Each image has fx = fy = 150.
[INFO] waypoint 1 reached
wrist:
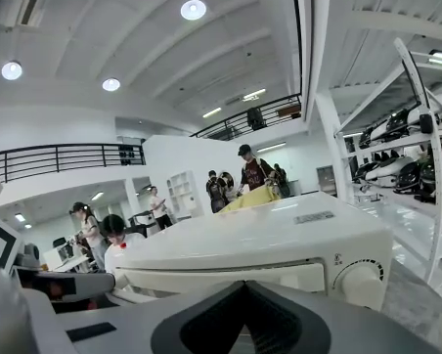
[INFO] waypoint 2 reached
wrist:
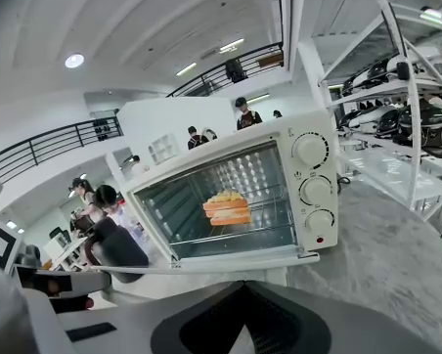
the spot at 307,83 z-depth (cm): 416
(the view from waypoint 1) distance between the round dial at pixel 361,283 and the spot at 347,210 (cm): 9
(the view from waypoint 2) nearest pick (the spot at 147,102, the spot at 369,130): spot at 369,130
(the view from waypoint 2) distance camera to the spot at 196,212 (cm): 50
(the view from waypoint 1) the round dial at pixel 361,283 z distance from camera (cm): 7
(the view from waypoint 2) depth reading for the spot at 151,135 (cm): 429
